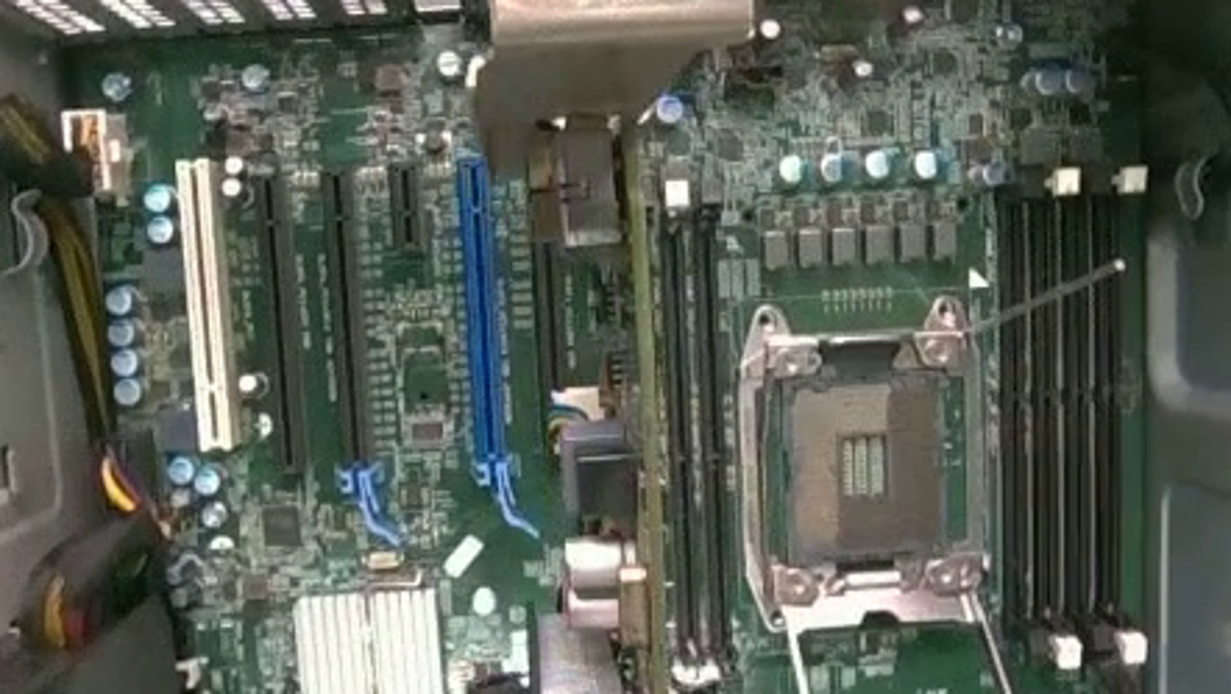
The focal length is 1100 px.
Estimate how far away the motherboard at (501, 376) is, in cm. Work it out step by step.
Real size ~ 31.6 cm
Edges: (113, 374), (1141, 381)
Size in pixels = sqrt((1141 - 113)**2 + (381 - 374)**2) = 1028 px
Distance from the camera = focal length * real size / size in pixels = 1100 * 31.6 / 1028 = 33.8 cm
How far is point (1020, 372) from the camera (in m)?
0.337
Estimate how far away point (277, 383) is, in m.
0.333
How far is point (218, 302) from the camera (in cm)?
32.0
